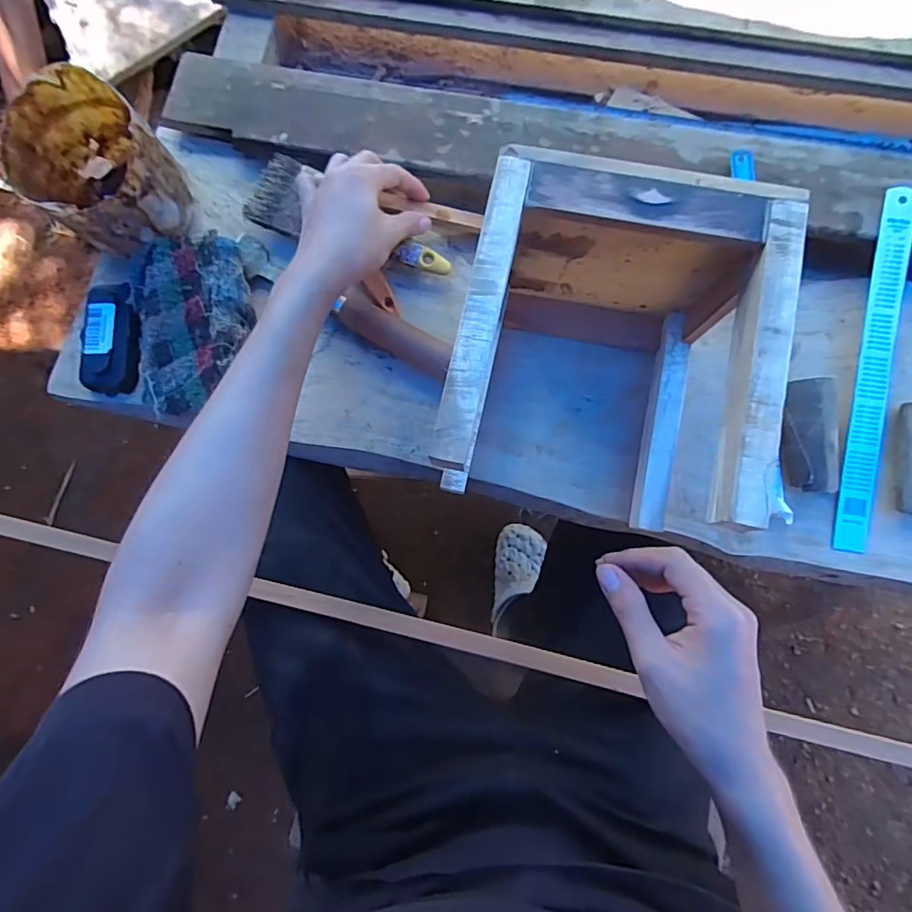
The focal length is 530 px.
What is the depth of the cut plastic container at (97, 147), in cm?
48.3
